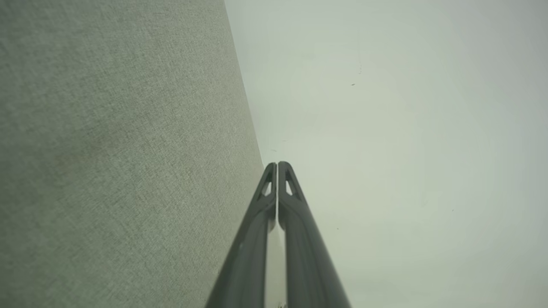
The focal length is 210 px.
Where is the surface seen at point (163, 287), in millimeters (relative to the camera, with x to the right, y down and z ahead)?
(-98, 110, 179)

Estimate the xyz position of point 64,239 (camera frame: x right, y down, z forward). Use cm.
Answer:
(-12.2, 4.4, 11.3)

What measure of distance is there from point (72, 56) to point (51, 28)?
0.055 feet

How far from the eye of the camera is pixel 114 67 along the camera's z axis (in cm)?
14.7

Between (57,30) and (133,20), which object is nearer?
(57,30)

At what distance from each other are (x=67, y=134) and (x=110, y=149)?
0.089ft

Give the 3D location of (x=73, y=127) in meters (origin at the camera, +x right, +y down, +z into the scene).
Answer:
(-0.123, -0.022, 0.121)

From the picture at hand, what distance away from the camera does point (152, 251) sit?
171mm

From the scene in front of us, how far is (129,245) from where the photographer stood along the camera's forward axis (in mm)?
152

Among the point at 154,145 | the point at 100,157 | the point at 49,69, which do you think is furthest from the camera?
the point at 154,145

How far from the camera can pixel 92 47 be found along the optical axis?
13.3cm

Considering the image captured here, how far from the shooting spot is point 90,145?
0.130 m

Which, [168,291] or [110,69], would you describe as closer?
[110,69]

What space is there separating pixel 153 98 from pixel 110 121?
4.6 centimetres

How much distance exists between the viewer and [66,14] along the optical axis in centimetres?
11.7

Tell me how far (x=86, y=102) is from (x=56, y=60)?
2.7 cm

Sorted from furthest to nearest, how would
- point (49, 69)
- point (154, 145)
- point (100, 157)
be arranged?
1. point (154, 145)
2. point (100, 157)
3. point (49, 69)

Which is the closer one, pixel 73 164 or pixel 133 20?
pixel 73 164

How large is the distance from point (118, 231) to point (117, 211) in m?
0.014

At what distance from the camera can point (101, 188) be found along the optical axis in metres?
0.135

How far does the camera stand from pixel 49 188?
4.25 inches

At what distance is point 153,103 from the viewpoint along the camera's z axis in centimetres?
17.8
